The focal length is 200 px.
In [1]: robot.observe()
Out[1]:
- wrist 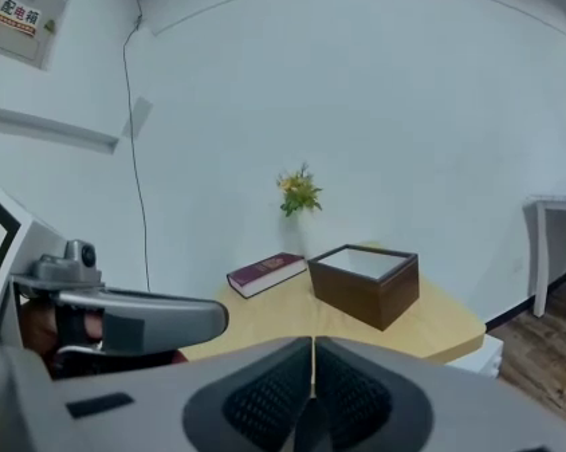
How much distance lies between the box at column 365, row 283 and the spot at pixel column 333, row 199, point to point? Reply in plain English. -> A string stretched from the box at column 365, row 283 to the spot at pixel column 333, row 199 would measure 51.8 cm.
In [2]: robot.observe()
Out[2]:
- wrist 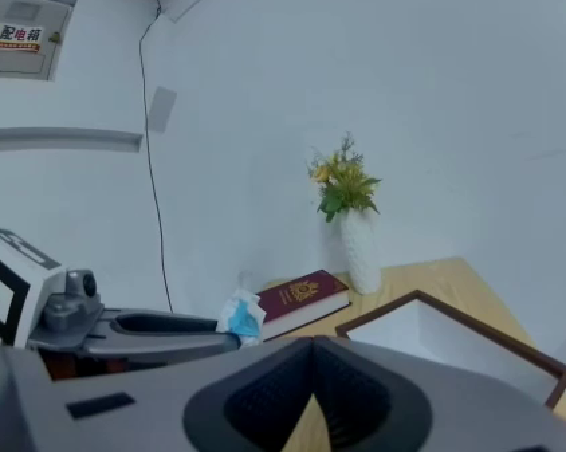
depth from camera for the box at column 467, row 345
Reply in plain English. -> In camera coordinates, the box at column 467, row 345 has a depth of 13.5 cm.
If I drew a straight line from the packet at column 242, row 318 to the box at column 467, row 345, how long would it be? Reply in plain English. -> The distance of the packet at column 242, row 318 from the box at column 467, row 345 is about 22.3 cm.
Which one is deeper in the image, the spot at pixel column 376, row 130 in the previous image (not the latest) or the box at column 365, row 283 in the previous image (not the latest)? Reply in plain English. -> Given the box at column 365, row 283 in the previous image (not the latest) and the spot at pixel column 376, row 130 in the previous image (not the latest), the farther one from the lens is the spot at pixel column 376, row 130 in the previous image (not the latest).
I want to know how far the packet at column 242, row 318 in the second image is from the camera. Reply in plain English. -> The estimated depth of the packet at column 242, row 318 in the second image from the camera is 14.3 cm.
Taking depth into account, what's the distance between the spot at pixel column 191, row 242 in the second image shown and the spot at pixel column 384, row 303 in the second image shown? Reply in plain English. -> distance from the spot at pixel column 191, row 242 in the second image shown to the spot at pixel column 384, row 303 in the second image shown is roughly 75.4 cm
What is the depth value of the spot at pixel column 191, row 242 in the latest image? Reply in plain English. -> Looking through the camera, the spot at pixel column 191, row 242 in the latest image is about 82.2 cm away.
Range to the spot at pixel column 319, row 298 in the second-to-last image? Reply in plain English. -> Along the camera's viewing axis, the spot at pixel column 319, row 298 in the second-to-last image is 43.5 cm out.
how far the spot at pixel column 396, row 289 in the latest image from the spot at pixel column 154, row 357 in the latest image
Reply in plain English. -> distance from the spot at pixel column 396, row 289 in the latest image to the spot at pixel column 154, row 357 in the latest image is roughly 44.0 cm
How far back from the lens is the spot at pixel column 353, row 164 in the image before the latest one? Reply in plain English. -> The distance from the camera to the spot at pixel column 353, row 164 in the image before the latest one is 74.8 cm.
